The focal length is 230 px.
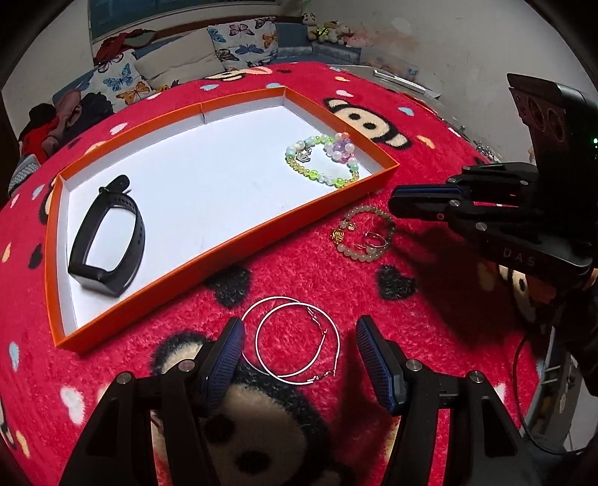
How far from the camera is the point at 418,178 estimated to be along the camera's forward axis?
0.226 metres

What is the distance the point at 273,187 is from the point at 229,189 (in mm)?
37

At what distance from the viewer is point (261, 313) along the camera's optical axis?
0.135m

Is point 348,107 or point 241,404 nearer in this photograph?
point 241,404

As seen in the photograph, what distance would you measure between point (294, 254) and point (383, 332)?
0.263 feet

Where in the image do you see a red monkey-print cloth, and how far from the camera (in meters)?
(429, 123), 0.313 meters

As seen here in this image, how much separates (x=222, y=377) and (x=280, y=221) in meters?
0.093

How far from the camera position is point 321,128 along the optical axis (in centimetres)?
23.9

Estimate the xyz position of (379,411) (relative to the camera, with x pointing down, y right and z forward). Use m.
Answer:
(0.093, 0.049, 0.112)

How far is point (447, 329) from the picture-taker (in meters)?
0.142

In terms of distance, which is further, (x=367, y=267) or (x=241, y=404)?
(x=367, y=267)

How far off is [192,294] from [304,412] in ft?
0.323

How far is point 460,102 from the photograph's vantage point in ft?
3.741

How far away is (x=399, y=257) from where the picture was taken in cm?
17.1

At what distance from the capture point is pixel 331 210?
0.571 feet

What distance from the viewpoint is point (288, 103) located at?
0.255 metres

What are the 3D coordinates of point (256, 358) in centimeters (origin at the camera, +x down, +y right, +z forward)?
(5.6, -2.4, 12.1)

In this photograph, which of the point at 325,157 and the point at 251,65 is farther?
the point at 251,65
